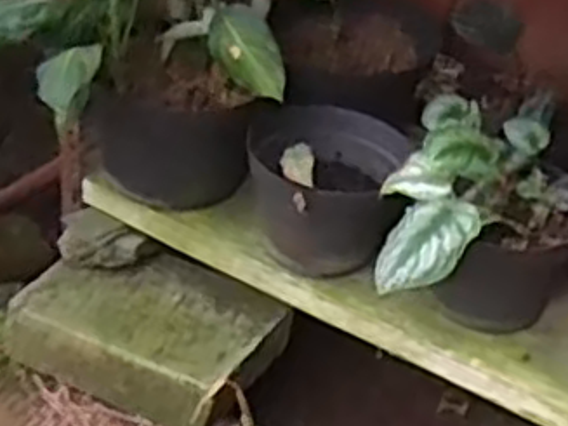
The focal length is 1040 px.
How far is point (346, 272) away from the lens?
111.4 centimetres

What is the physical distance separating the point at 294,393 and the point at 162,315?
251 millimetres

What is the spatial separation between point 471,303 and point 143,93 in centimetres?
42.2

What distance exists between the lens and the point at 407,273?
864 millimetres

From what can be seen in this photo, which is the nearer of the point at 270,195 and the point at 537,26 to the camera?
the point at 270,195

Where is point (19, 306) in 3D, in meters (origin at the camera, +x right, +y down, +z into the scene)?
(-0.293, 0.104, 1.154)

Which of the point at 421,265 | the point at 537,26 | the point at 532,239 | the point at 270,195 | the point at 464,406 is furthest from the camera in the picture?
the point at 537,26

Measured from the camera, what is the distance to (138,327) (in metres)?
1.144

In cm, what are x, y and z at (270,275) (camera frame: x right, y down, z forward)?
(-1.6, 6.7, 114.7)

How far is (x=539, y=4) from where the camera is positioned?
1.415m

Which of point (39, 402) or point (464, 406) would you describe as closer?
point (39, 402)

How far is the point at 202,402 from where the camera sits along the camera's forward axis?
3.660ft

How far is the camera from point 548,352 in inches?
41.90

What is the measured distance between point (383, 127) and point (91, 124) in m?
0.333

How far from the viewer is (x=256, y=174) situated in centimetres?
115.3

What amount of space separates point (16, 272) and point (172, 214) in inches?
9.82

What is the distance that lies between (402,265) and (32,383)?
50.0 centimetres

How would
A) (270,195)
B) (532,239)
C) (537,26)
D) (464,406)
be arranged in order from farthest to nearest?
(537,26) > (464,406) > (270,195) > (532,239)

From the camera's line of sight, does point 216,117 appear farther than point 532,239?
Yes

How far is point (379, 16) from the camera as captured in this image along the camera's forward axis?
1382mm

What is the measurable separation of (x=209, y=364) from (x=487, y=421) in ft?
1.211

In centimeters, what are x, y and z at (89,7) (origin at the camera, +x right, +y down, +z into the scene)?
(-19.6, -20.6, 102.8)

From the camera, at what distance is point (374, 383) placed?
4.311 feet
